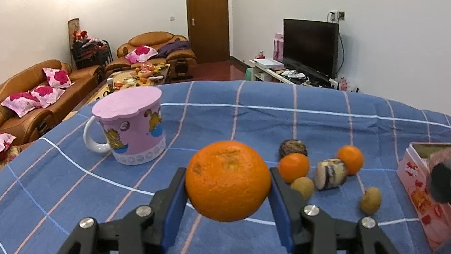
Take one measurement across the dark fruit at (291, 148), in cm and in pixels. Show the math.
Actual size ≈ 3.6 cm
Opposite edges: (278, 150), (306, 146)
Apparent size = √((306 − 278)² + (150 − 146)²) = 28 px
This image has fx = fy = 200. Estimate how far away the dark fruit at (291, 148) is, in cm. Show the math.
Depth = focal length × actual size / apparent size = 200 × 3.6 / 28 = 25.7 cm
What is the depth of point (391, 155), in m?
0.23
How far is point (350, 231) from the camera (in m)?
0.06
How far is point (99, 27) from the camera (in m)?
3.15
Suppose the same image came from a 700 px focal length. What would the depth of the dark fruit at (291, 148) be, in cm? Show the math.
Depth = focal length × actual size / apparent size = 700 × 3.6 / 28 = 90.0 cm
